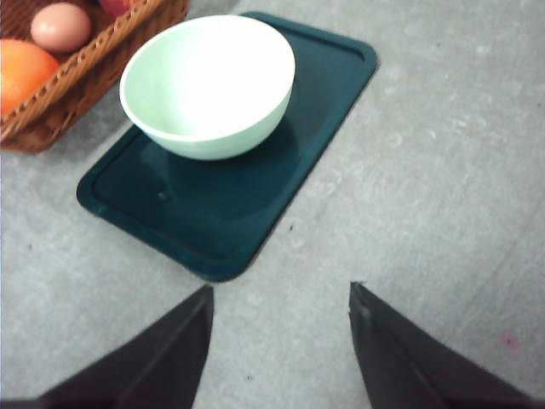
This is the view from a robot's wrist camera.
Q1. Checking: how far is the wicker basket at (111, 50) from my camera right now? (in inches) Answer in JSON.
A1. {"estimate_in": 13.7}

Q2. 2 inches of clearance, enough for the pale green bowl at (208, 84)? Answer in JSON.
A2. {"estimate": false}

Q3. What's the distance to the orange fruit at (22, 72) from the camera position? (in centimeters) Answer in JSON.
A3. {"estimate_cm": 31.4}

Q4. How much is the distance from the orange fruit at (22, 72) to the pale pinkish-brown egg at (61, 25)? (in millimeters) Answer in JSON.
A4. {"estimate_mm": 89}

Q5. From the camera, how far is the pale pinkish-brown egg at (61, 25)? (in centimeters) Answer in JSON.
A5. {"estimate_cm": 37.5}

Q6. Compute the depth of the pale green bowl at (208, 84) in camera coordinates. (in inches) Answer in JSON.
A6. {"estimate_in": 13.7}

